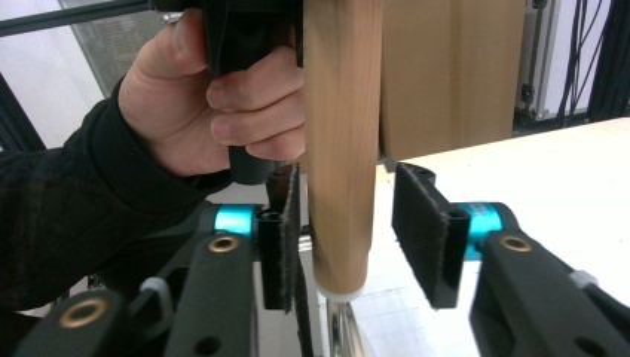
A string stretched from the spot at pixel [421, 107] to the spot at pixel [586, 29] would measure 0.75 meters.
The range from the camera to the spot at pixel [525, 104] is 1.98 meters.
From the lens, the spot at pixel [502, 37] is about 1.68 meters away.
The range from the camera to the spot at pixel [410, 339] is 0.25 meters.
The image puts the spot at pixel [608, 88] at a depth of 1.13 meters.
